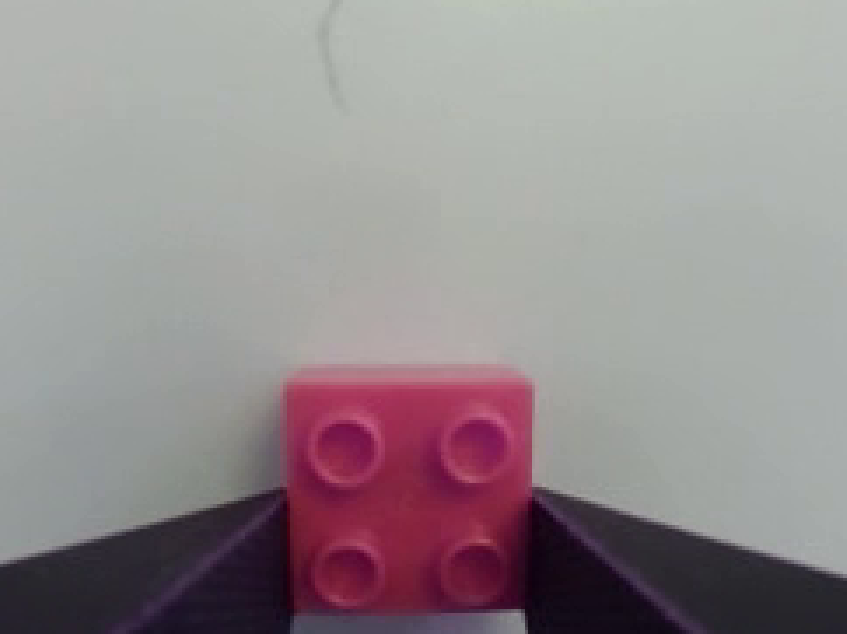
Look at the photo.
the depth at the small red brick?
10 cm
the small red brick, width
3 cm
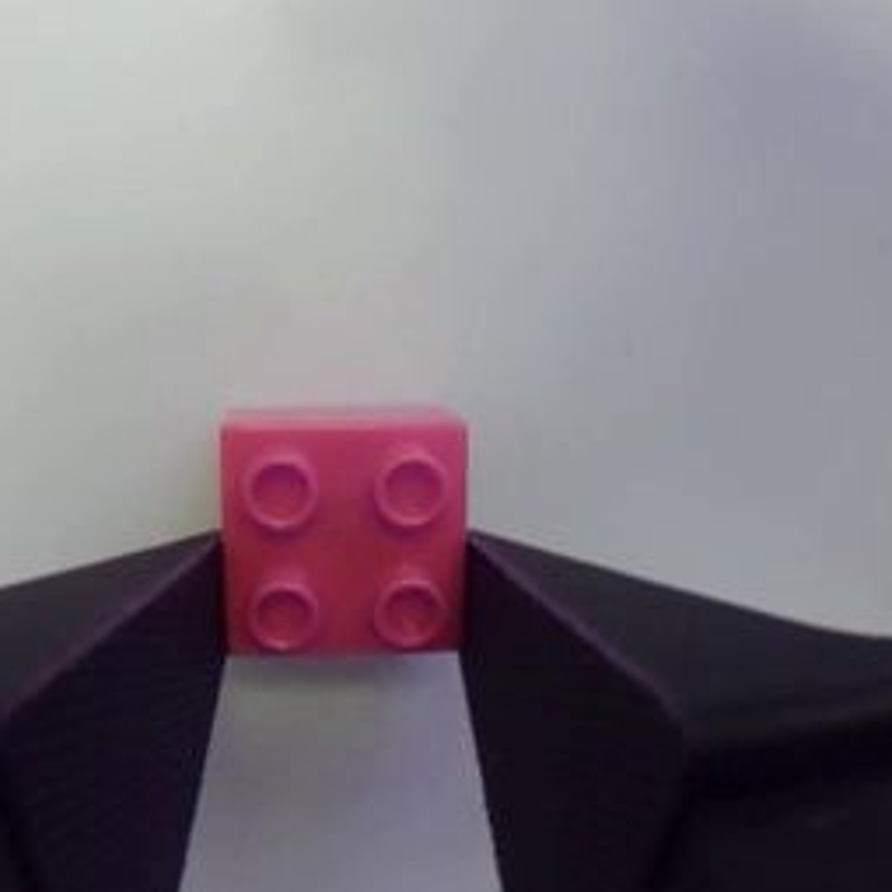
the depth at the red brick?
10 cm
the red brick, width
3 cm
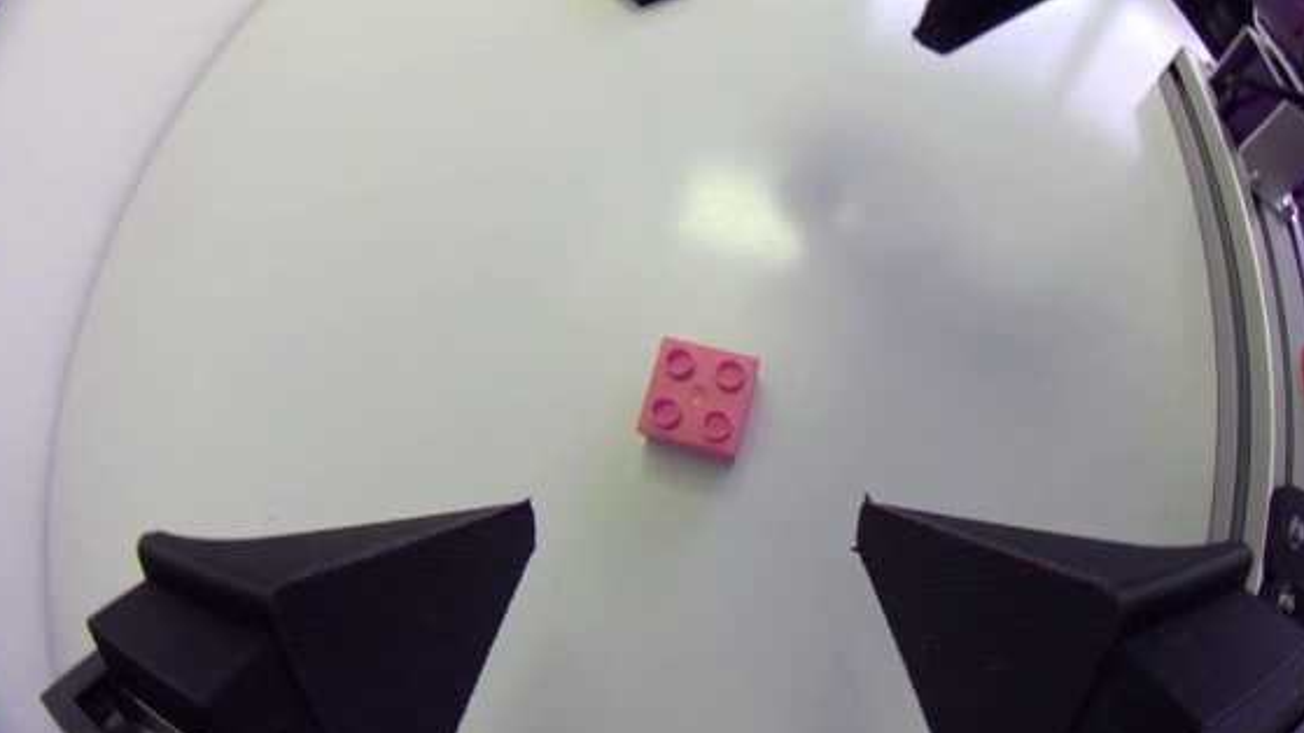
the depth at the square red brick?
16 cm
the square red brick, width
3 cm
